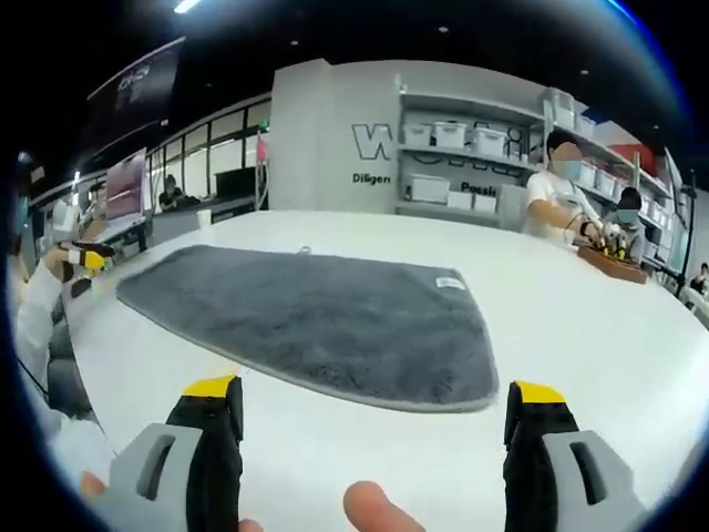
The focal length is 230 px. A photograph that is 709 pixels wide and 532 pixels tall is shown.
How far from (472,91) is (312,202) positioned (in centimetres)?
248.0

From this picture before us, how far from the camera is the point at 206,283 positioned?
0.367 meters

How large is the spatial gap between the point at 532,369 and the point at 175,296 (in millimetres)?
548

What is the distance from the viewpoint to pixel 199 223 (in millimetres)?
822

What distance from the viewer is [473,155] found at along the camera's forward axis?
1722 mm

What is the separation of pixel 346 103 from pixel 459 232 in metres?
2.508

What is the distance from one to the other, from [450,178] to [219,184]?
142.08 inches

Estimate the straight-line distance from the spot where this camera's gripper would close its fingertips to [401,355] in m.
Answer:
0.111

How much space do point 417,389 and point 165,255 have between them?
0.787 m

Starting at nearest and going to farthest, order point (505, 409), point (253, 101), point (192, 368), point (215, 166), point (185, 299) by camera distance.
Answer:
point (505, 409) → point (192, 368) → point (185, 299) → point (253, 101) → point (215, 166)

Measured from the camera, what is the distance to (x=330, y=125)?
2439mm

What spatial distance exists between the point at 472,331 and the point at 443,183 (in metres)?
2.202

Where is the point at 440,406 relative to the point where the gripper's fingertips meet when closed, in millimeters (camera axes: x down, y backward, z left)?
(56, -44, -52)

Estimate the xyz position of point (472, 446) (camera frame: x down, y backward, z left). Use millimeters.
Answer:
(134, -135, -83)

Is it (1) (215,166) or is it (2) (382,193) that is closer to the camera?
(2) (382,193)

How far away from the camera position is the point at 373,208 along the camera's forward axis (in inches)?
109.23

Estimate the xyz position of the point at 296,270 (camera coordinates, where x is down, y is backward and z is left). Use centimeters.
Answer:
(-0.9, -42.8, 13.3)

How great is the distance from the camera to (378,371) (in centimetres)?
21.2

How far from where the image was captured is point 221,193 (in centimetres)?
321.9

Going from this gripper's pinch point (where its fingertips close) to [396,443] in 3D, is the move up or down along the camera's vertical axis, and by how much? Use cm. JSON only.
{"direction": "down", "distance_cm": 7.2}

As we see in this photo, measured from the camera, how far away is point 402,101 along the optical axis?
1885 millimetres

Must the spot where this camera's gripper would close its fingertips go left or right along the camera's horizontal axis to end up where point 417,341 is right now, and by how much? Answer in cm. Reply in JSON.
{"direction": "right", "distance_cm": 4.5}

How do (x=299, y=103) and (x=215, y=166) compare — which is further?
(x=215, y=166)

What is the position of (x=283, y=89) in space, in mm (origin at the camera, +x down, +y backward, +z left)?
(-2454, -2200, 1102)

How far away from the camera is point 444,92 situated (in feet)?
6.622

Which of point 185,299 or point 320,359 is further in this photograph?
point 185,299

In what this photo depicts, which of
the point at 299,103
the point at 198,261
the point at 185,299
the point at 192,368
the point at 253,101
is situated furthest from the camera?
the point at 253,101
